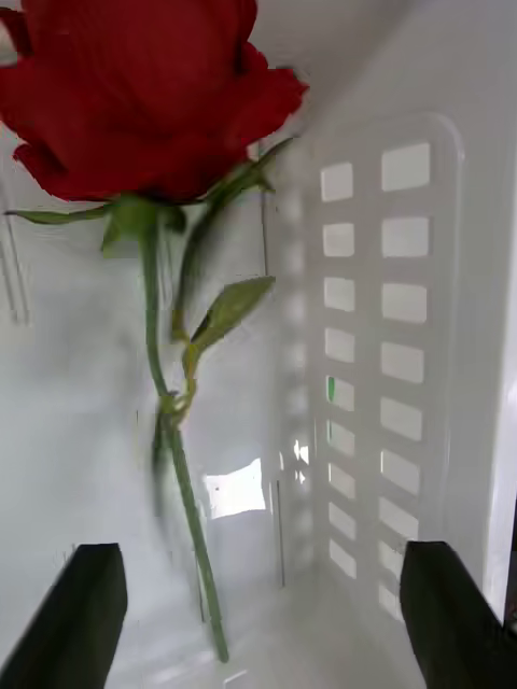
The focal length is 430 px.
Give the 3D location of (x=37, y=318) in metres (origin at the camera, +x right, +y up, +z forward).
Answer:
(-0.086, 0.011, 0.168)

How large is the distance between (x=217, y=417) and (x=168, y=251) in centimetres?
8.1

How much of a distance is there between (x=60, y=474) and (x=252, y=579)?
124 millimetres

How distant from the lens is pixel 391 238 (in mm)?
163

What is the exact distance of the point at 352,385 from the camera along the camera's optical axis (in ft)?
0.650

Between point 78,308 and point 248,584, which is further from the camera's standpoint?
point 248,584

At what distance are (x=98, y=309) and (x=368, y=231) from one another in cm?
11.5

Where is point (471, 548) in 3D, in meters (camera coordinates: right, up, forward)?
(0.085, -0.079, 0.164)

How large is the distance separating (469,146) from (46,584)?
9.63 inches

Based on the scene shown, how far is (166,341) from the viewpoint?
19.0 cm

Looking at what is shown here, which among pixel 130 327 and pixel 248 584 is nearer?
pixel 130 327

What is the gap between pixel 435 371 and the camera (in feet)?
0.529

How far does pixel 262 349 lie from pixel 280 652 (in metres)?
0.181

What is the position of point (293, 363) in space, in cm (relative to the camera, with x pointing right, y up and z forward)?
(2.1, -0.9, 21.9)

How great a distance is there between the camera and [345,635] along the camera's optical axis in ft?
0.765

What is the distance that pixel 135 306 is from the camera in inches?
7.11

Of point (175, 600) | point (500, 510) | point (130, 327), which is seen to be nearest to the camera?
point (500, 510)

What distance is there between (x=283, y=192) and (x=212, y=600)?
215mm

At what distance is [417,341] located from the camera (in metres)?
0.166

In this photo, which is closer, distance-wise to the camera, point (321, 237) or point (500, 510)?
point (500, 510)

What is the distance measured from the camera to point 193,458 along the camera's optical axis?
206mm

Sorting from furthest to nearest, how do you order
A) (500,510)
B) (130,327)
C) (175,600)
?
(175,600) > (130,327) > (500,510)

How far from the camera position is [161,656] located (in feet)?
0.739
